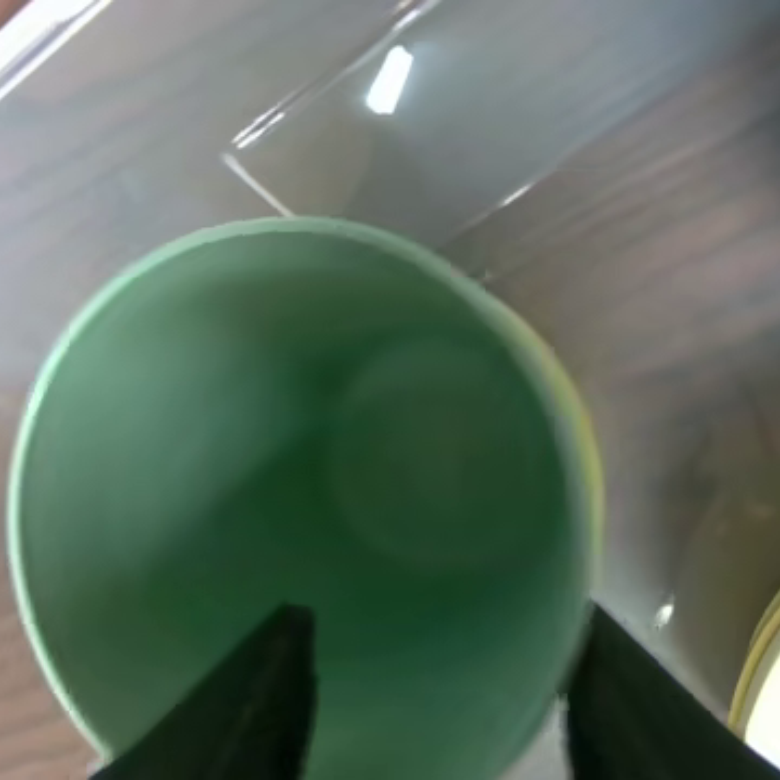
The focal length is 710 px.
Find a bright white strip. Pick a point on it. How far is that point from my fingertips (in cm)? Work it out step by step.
Where the fingertips would meet: at (413, 640), depth ~ 9.5 cm
Bright white strip: at (384, 94), depth ~ 22.3 cm
Ahead = object depth - fingertip depth = 22.3 - 9.5 = 12.8 cm
Right of the fingertips ~ -1.1 cm
Down from the fingertips ~ -12.8 cm
Total distance = sqrt(ahead**2 + right**2 + down**2) = sqrt(12.8**2 + (-1.1)**2 + (-12.8)**2) = 18.1 cm
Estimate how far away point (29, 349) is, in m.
0.257
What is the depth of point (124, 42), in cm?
25.0
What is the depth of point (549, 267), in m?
0.208
